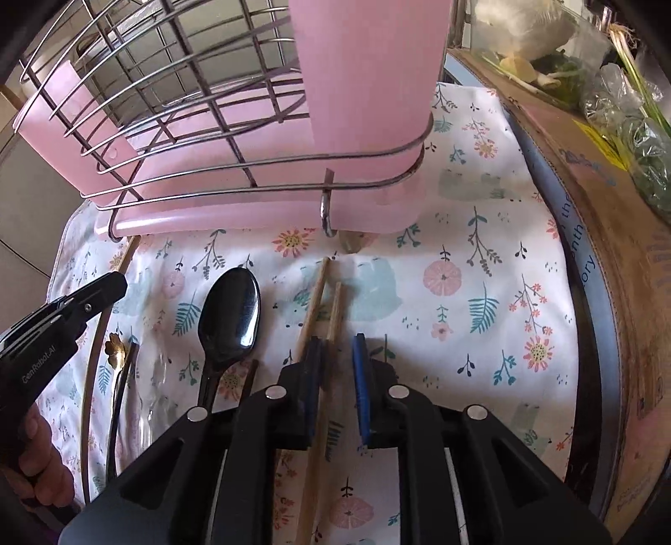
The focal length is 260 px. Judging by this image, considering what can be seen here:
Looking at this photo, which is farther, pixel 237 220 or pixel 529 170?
pixel 529 170

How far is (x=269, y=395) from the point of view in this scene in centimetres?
7.3

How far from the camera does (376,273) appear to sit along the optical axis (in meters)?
0.141

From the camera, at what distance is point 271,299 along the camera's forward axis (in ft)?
0.454

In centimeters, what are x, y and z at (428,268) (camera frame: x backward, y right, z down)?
(-13.8, 5.1, -0.4)

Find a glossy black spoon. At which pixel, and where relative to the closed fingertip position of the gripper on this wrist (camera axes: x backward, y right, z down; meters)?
(230, 311), offset (0.003, -0.057, -0.018)

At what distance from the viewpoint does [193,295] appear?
14.3 cm

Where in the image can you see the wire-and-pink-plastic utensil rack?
(252,168)

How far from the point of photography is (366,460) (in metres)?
0.103

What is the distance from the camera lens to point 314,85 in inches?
2.96

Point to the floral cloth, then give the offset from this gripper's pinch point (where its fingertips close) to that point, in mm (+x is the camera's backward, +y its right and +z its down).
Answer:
(482,273), offset (-5, 84, -39)

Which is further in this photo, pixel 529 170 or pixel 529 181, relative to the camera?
pixel 529 170

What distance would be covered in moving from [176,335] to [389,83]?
16.9 centimetres

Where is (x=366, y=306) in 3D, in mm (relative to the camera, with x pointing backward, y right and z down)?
(-133, 15, 16)

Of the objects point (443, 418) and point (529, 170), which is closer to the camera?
point (443, 418)

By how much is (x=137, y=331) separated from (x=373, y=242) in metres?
0.173

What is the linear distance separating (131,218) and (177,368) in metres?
0.111

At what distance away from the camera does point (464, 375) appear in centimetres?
11.2

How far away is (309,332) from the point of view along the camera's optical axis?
0.128 m
